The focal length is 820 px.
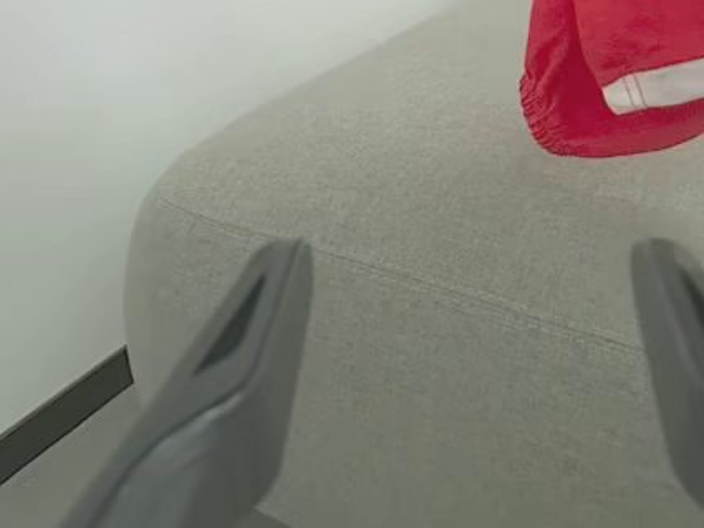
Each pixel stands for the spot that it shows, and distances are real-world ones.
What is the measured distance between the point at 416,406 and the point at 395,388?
15 mm

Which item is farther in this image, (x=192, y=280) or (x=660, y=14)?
(x=192, y=280)

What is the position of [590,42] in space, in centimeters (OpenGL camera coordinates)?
(10.5, 9.7, -34.2)

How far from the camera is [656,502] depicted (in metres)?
0.373

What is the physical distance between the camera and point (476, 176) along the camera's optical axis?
0.464 m

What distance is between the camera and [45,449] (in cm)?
83.6

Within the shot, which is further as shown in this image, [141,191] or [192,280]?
[141,191]

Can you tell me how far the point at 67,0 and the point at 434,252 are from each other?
1.457ft

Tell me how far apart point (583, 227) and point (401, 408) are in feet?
0.444

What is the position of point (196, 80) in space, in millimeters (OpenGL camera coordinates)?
(-156, 186, -841)

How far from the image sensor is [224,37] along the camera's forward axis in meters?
0.851

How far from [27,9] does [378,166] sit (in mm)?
364

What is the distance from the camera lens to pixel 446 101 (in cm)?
54.6

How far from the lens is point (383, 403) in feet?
1.483

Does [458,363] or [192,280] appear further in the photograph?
[192,280]

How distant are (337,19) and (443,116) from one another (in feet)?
1.678

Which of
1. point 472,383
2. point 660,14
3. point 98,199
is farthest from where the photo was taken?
point 98,199

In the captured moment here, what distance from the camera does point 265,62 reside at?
2.982ft

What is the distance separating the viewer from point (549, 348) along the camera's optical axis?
1.292 feet

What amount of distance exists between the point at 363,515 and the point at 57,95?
0.448 metres

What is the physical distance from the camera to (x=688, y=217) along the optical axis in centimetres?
40.4

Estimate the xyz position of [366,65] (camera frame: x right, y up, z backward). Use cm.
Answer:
(1.1, 16.0, -65.2)

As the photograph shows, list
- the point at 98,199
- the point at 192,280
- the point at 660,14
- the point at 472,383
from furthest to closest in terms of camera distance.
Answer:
the point at 98,199 > the point at 192,280 > the point at 472,383 > the point at 660,14
